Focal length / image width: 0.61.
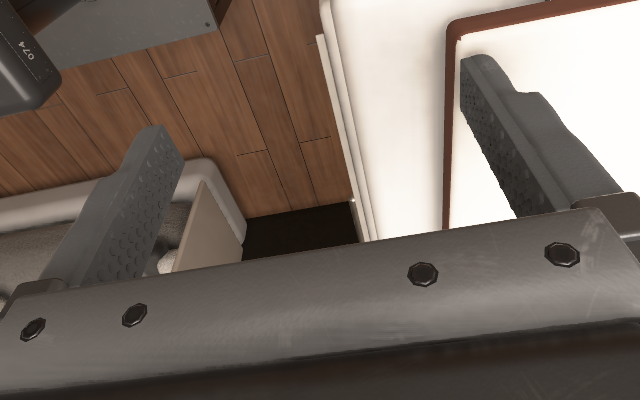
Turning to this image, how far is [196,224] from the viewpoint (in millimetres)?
1334

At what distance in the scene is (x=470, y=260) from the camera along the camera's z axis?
63 mm

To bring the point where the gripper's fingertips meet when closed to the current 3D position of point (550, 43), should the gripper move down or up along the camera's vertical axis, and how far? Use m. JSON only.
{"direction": "up", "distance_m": 0.020}

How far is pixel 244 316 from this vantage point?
65 millimetres

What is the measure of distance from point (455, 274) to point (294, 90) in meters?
1.417

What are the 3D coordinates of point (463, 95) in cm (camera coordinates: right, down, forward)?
(5.1, -3.7, 14.0)

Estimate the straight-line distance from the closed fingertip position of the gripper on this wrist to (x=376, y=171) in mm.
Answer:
57

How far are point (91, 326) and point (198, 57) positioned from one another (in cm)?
140.3

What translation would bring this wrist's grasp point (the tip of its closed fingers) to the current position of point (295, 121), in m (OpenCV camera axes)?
(-0.089, -0.265, 1.352)

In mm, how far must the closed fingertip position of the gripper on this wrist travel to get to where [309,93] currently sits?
1321

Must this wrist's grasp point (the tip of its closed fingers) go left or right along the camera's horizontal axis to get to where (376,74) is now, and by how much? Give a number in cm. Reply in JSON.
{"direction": "right", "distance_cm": 2.7}

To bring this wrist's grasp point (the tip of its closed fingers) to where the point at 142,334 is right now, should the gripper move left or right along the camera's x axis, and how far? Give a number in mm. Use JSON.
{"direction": "left", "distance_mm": 26}

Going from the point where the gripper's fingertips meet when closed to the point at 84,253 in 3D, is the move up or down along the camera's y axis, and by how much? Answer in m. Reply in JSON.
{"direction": "down", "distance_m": 0.046}

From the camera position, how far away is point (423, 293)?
61mm

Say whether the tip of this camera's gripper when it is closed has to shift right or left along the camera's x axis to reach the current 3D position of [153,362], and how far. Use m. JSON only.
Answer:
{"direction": "left", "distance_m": 0.022}

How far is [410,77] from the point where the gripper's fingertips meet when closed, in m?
0.045

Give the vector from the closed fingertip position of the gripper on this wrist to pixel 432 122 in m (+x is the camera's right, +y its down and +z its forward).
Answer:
(0.054, -0.002, 0.024)

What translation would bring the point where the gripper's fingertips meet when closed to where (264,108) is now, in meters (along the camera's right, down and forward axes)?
(-0.200, -0.305, 1.313)

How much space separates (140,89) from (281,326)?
154.1 cm

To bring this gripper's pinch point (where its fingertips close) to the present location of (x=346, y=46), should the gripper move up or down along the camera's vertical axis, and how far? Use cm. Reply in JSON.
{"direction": "up", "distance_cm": 2.8}
